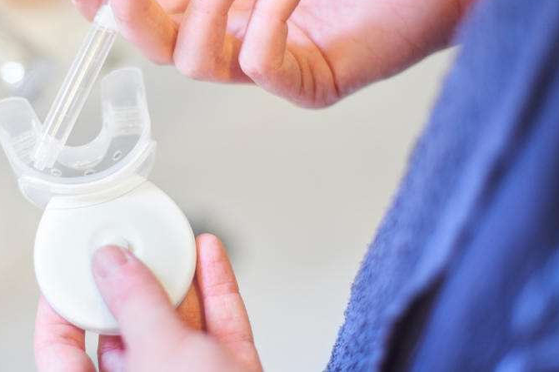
Q: Check whether the distance from the camera to the white circular led base exceeds 30 cm. Reply YES or NO.
A: YES.
Q: Check whether the distance from the camera to the clear syringe barrel near (x=74, y=92) exceeds 90 cm. Reply YES or NO.
A: NO.
Q: Check whether the distance from the camera to pixel (x=354, y=3) exceeds 88 cm. Reply YES or NO.
A: NO.
Q: Check whether the distance from the camera to pixel (x=218, y=278) exceeds 70 cm. Reply YES or NO.
A: NO.
Q: Check whether the distance from the camera to pixel (x=554, y=128) exceeds 20 cm. Reply YES or NO.
A: YES.
Q: Check whether the distance from the camera to pixel (x=69, y=263) exceeds 20 cm. Reply YES or NO.
A: YES.
